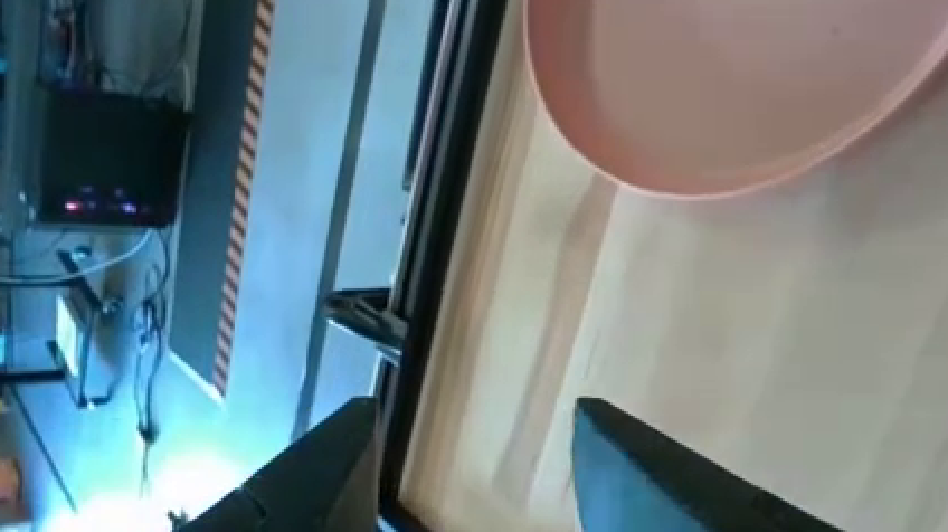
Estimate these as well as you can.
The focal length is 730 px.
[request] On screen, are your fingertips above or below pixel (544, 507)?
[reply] above
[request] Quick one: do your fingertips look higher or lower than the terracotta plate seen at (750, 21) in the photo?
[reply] lower
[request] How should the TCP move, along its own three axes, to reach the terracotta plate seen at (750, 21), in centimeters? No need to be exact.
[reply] right 12 cm, up 6 cm and forward 21 cm
